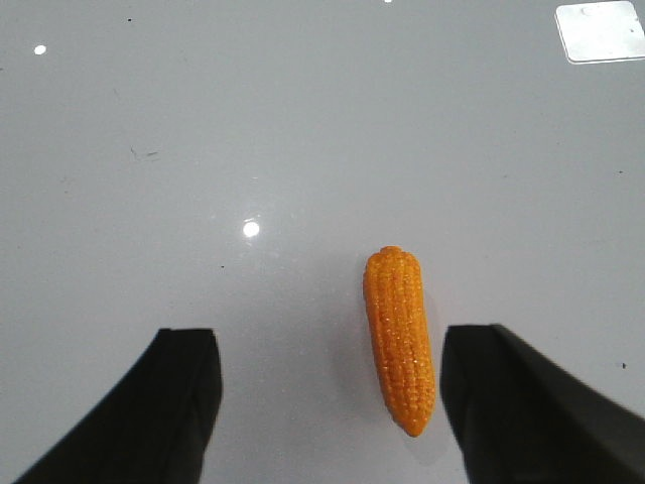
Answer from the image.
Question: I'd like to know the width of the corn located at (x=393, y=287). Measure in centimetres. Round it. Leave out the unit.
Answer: 4

